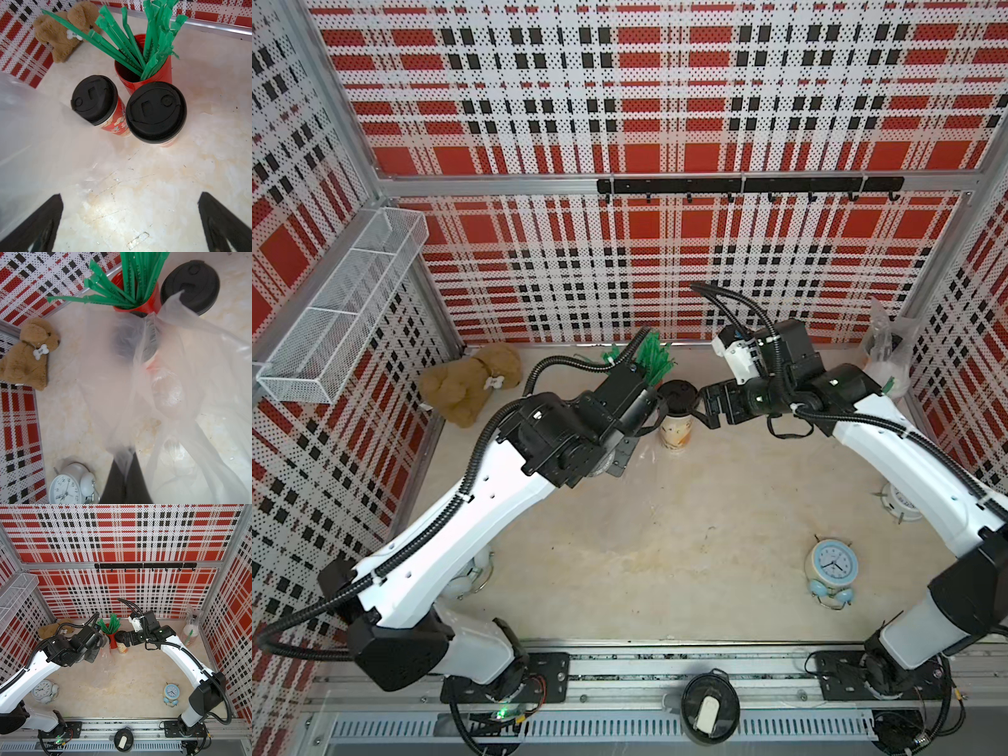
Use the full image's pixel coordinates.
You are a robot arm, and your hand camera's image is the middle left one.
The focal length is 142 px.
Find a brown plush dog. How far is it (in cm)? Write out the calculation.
Position in the image: (25, 356)
Edges: (19, 383), (39, 318)
Span in the image = sqrt((39 - 19)**2 + (383 - 318)**2) = 68 px
Real span ~ 20.7 cm
Depth = focal length * real span / span in the image = 142 * 20.7 / 68 = 43.2 cm
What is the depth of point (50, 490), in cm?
38.4
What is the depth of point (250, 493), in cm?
28.1
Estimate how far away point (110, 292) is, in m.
0.294
